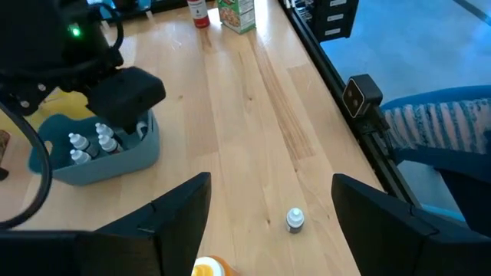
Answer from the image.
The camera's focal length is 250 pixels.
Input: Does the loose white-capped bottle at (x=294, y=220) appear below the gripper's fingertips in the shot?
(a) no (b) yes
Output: (b) yes
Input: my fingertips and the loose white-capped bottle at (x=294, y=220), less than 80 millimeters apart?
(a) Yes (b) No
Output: (b) No
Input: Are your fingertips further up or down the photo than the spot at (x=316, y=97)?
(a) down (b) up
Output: (a) down
